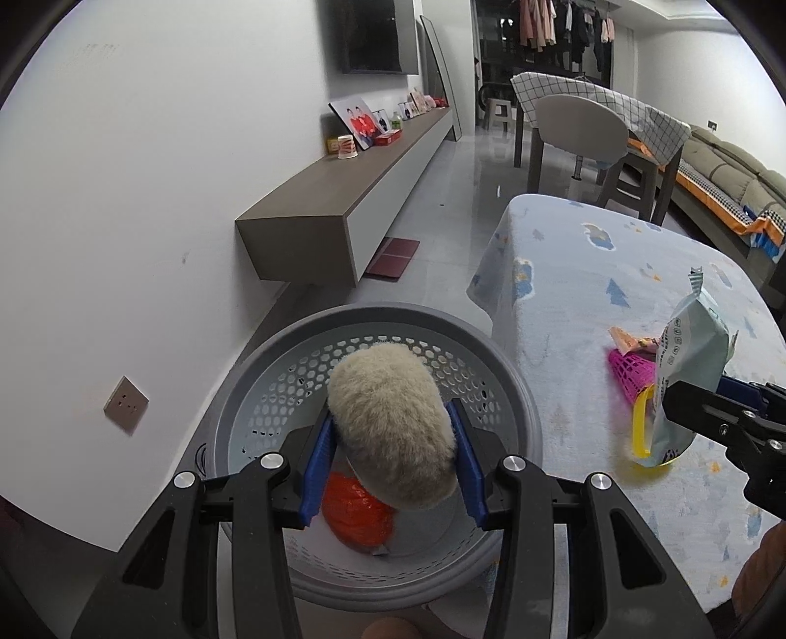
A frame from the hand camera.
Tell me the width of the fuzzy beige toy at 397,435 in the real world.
about 3.7 cm
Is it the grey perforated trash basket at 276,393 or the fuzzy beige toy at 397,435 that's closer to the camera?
the fuzzy beige toy
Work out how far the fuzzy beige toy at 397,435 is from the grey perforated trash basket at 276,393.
about 23.6 cm
